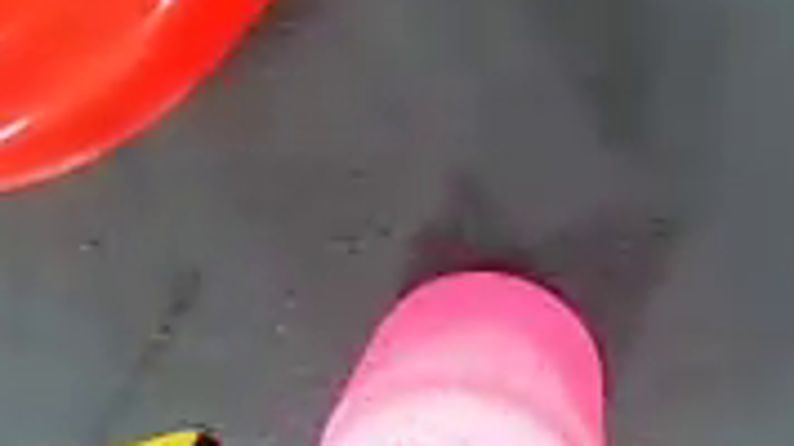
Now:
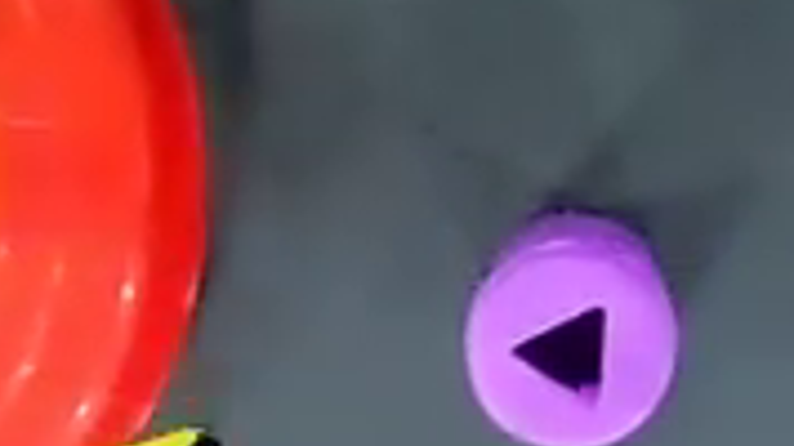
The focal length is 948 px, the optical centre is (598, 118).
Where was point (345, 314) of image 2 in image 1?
out of view
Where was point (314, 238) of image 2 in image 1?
out of view
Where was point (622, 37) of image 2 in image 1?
out of view
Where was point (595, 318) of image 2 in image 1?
out of view
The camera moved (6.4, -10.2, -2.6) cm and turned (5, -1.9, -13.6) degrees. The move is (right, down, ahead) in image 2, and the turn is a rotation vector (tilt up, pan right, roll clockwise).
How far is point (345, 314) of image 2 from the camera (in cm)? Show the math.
Same point in image 1: out of view, so can't triangulate
Depth ≈ 18.4 cm
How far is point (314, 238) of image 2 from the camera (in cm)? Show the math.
Same point in image 1: out of view, so can't triangulate
Depth ≈ 18.5 cm
